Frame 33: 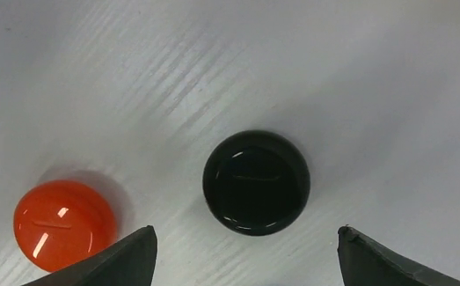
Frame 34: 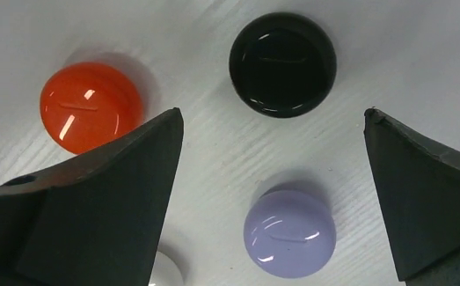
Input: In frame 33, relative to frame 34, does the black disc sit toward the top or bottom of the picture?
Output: bottom
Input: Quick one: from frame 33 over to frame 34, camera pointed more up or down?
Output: down
